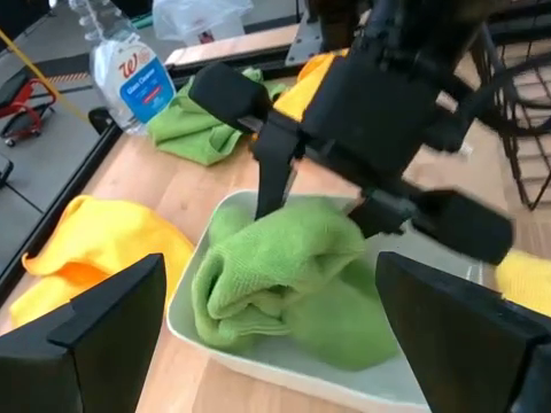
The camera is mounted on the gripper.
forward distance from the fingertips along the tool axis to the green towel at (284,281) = 8.9 cm
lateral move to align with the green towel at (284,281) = right 1.8 cm
